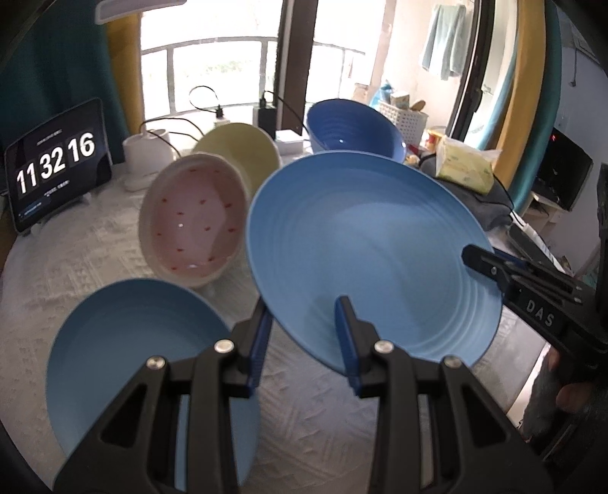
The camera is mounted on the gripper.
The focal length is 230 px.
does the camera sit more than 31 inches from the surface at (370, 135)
no
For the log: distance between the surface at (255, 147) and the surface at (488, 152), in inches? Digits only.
16.4
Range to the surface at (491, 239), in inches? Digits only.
11.7
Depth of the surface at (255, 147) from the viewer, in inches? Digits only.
8.8
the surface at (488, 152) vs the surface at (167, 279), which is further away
surface at (488, 152)
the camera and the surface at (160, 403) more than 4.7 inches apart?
no
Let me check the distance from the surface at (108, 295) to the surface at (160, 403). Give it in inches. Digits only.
6.3
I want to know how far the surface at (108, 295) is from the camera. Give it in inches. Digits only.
5.8
